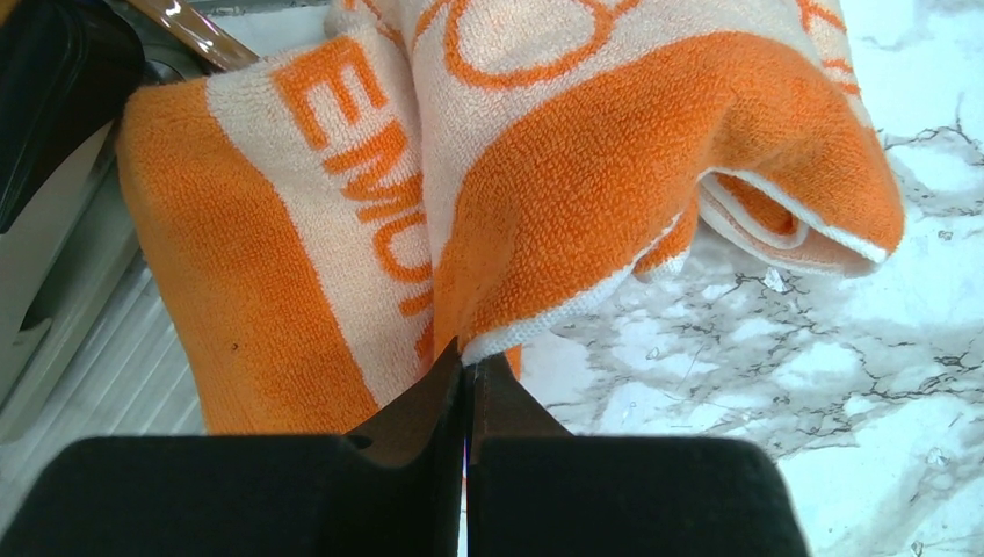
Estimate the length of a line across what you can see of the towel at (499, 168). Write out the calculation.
True span ≈ 25.6 cm
Opposite edges: (153, 273), (851, 62)
Span in the image = sqrt((851 - 153)^2 + (273 - 62)^2) = 729 px
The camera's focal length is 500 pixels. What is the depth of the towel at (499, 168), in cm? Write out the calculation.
Depth = focal length * true span / span in the image = 500 * 25.6 / 729 = 17.6 cm
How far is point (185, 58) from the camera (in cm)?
16.3
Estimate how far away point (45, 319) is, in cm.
16.9
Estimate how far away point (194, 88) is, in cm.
14.5
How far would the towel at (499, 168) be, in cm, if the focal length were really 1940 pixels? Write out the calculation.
Depth = focal length * true span / span in the image = 1940 * 25.6 / 729 = 68.1 cm
